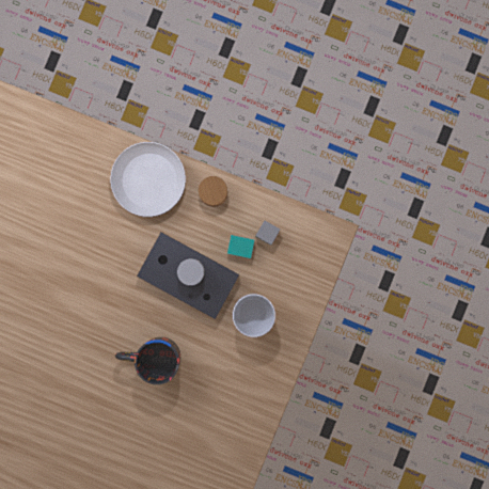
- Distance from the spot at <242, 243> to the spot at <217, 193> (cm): 9 cm
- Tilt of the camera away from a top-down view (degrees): 2°
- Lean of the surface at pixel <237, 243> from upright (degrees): 90°
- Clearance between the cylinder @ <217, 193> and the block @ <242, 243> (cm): 5 cm
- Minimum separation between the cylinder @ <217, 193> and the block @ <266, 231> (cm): 7 cm
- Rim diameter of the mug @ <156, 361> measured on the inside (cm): 6 cm
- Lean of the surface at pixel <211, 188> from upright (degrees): 90°
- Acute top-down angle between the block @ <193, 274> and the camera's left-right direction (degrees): 29°
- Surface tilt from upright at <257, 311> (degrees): 90°
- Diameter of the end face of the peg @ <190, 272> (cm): 4 cm
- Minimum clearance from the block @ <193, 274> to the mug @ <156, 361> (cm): 7 cm
